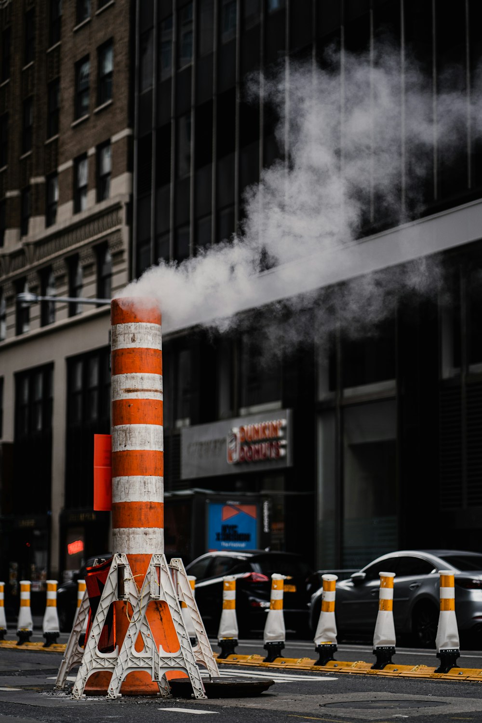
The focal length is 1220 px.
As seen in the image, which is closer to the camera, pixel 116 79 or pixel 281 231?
pixel 281 231

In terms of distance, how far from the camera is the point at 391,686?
1098 centimetres

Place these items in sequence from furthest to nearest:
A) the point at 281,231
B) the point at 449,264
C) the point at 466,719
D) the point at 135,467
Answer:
the point at 449,264 > the point at 281,231 > the point at 135,467 > the point at 466,719

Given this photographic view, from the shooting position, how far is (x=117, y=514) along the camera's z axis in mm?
10578

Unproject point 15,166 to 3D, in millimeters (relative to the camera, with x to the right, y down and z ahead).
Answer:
(-8258, -7130, 44438)

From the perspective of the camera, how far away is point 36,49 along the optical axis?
4325 cm

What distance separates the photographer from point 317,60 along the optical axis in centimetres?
2645

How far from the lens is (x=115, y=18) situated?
3781 centimetres

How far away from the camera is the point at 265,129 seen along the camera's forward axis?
28.7 metres

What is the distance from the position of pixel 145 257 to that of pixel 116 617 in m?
25.3

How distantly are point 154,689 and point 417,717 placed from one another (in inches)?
103

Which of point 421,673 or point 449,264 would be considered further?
point 449,264

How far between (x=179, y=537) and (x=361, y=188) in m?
8.66

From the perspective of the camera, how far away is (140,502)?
10.5m

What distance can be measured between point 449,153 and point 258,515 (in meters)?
9.01

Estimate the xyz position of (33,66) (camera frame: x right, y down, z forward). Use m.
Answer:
(-7.44, -10.58, 43.56)

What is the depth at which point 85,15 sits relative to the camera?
1591 inches

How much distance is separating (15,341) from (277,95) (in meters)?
18.0

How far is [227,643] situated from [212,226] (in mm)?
17738

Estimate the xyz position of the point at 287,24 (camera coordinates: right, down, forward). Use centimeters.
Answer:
(109, -785, 2828)

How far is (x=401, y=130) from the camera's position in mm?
23109

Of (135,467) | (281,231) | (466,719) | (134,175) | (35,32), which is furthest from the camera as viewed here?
(35,32)
